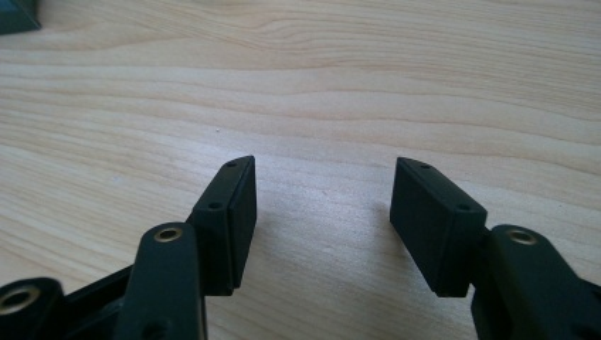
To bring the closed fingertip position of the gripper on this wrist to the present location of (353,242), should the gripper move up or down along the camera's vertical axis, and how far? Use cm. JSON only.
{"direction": "down", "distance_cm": 2.0}

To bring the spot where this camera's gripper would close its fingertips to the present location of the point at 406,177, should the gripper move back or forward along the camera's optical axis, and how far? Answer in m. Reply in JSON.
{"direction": "back", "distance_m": 0.024}

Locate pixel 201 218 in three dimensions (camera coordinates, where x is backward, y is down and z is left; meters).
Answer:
(-0.069, 0.011, 0.022)

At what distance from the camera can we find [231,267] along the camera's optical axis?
2.92 inches

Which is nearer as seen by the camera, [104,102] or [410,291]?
[410,291]

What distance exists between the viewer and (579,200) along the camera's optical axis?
0.382ft

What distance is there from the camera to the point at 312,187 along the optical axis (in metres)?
0.121

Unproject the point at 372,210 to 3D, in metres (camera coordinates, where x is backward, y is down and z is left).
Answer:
(-0.116, 0.015, -0.027)

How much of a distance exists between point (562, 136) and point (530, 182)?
2.9 cm

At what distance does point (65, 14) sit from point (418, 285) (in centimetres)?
23.1

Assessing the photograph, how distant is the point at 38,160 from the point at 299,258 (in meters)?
0.119

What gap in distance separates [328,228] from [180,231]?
0.194 feet

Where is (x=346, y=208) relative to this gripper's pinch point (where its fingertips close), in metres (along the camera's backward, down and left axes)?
(-0.004, 0.008, -0.009)

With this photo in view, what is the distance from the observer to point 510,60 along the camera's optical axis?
152 mm

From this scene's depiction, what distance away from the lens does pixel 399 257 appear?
108mm

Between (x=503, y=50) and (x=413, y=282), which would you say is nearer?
(x=413, y=282)

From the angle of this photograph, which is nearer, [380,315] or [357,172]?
[380,315]

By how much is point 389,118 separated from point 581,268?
8.6 cm

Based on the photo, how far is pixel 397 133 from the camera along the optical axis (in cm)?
13.3

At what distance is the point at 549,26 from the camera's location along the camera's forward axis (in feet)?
0.534

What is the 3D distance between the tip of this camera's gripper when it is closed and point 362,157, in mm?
25

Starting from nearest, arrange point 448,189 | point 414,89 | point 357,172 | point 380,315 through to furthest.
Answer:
point 448,189 < point 380,315 < point 357,172 < point 414,89

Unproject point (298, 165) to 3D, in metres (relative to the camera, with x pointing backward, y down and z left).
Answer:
(-0.126, -0.002, 0.001)

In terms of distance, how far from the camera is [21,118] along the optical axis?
0.143 meters

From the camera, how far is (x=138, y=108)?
0.470 ft

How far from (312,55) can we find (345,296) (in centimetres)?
11.4

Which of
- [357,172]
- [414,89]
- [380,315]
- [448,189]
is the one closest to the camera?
[448,189]
